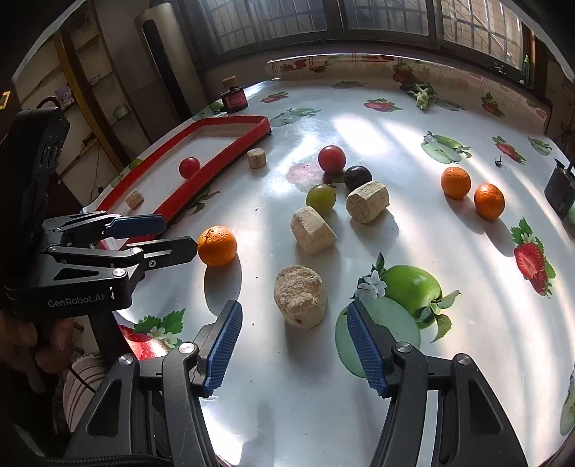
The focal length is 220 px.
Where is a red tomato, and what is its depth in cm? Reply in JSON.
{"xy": [332, 158], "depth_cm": 21.4}
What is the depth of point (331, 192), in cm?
18.7
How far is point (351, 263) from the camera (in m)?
0.166
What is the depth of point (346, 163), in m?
0.240
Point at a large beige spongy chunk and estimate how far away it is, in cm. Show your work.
Location: (300, 295)
Edges: (294, 326), (305, 267)
Size in the image = sqrt((305 - 294)^2 + (326 - 267)^2) = 60 px
True size ≈ 3.8 cm
Depth = focal length * true size / size in the image = 220 * 3.8 / 60 = 13.9 cm
